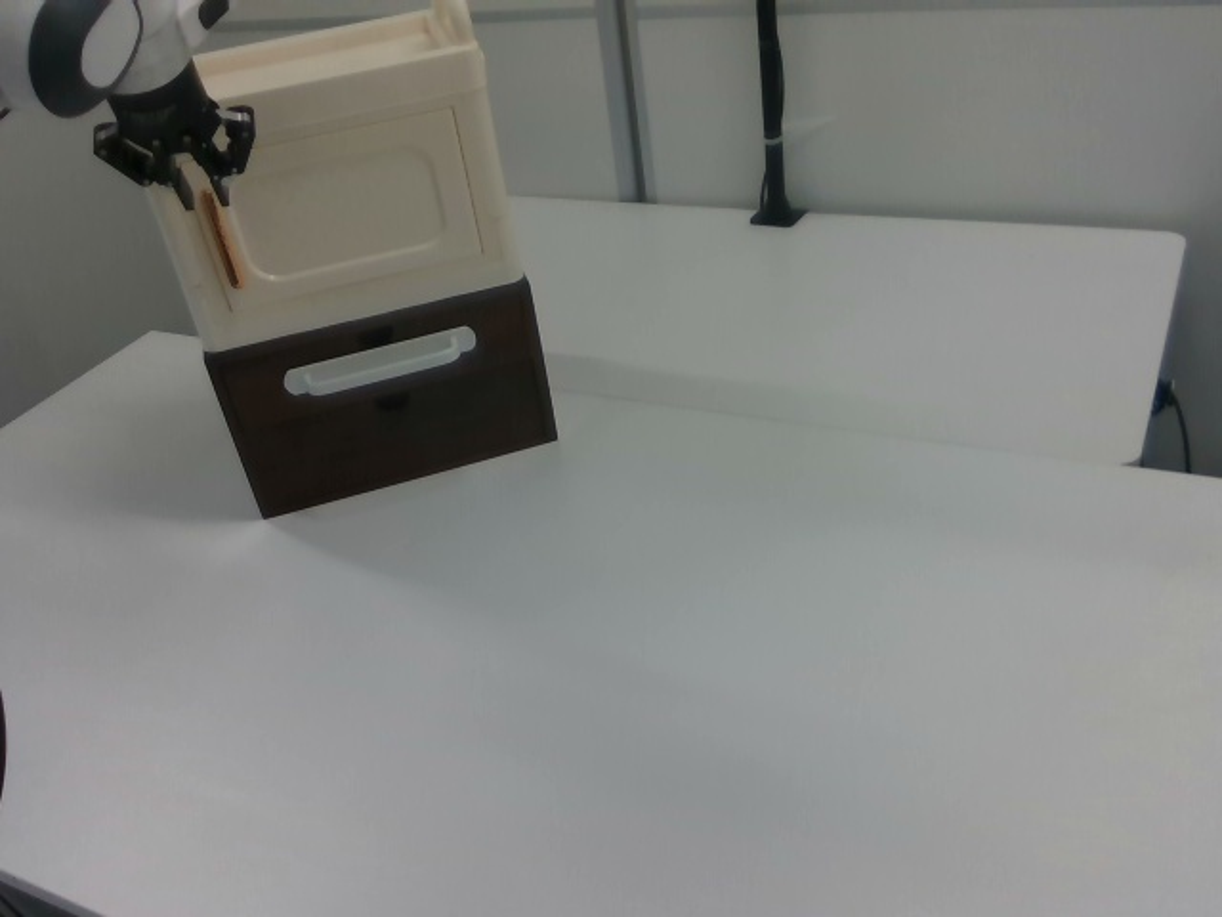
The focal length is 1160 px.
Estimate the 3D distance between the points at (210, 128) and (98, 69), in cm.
20.7
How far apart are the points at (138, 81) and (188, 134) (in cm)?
9.5
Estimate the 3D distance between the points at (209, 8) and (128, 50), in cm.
12.7
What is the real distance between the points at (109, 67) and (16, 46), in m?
0.062
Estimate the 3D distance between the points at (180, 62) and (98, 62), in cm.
12.9
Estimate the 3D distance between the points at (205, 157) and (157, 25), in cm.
16.0
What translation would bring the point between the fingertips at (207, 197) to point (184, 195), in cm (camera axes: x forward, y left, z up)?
-2.2, 1.3, -0.3
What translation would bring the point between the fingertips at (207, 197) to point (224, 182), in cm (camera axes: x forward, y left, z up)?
-2.5, -2.4, 0.8
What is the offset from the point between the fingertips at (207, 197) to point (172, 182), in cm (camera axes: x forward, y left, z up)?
-4.5, 1.5, 0.4
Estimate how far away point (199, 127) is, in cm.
97.9
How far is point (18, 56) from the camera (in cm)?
74.2
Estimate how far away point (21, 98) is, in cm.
76.7
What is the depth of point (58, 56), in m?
0.750
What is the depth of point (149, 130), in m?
0.939
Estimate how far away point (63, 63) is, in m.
0.754
